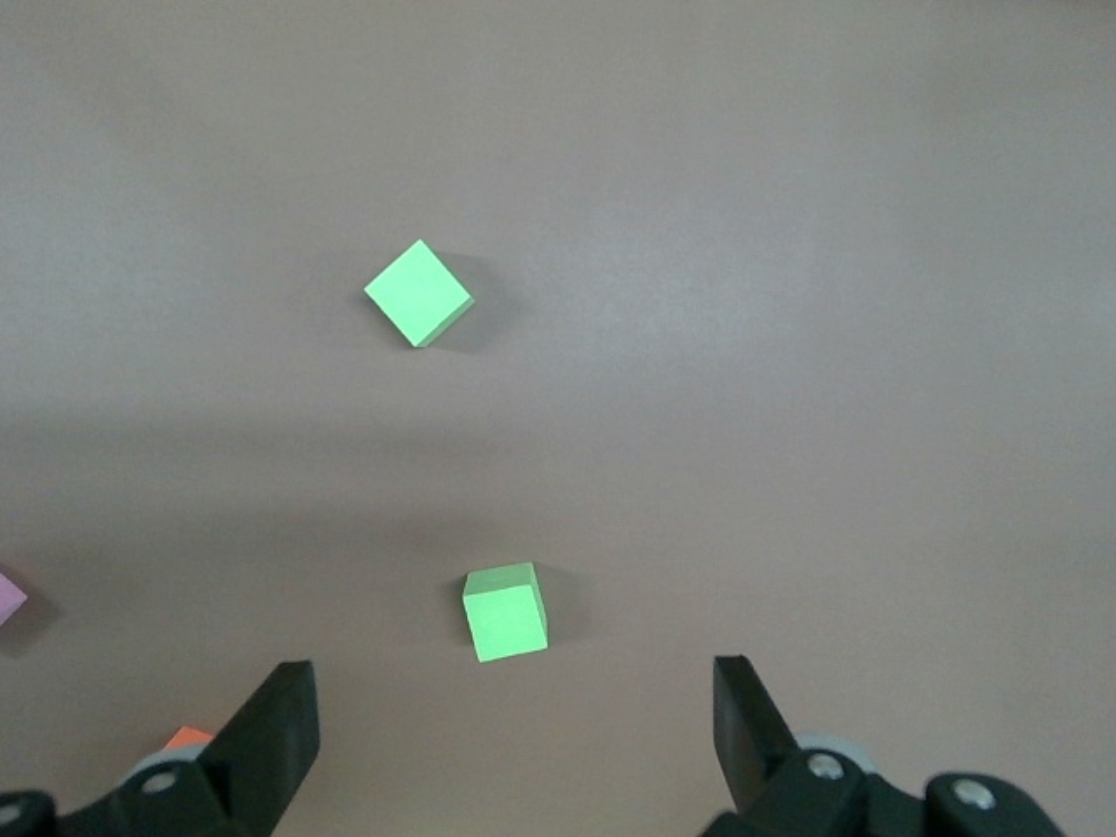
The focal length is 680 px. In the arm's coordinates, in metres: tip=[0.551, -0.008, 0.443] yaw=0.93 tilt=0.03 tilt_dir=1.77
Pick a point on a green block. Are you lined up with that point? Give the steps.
Green block: at (415, 292)
Where the gripper would land: (536, 440)
Gap right in the picture ~ -0.091 m
Gap up in the picture ~ 0.128 m
Picture right, in the arm's axes = (cos(yaw), sin(yaw)) = (cos(0.93), sin(0.93)) = (0.598, 0.802)
Picture up, in the arm's axes = (-sin(yaw), cos(yaw)) = (-0.802, 0.598)
Move = gap right * picture right + gap up * picture up = -0.091 * (0.598, 0.802) + 0.128 * (-0.802, 0.598) = (-0.157, 0.004) m
New position = tip + move = (0.551, -0.008) + (-0.157, 0.004) = (0.394, -0.004) m
Distance to move = sqrt((-0.157)**2 + 0.004**2) = 0.157 m
Lined up (within 0.02 m)? 0.157 >= 0.02, so no
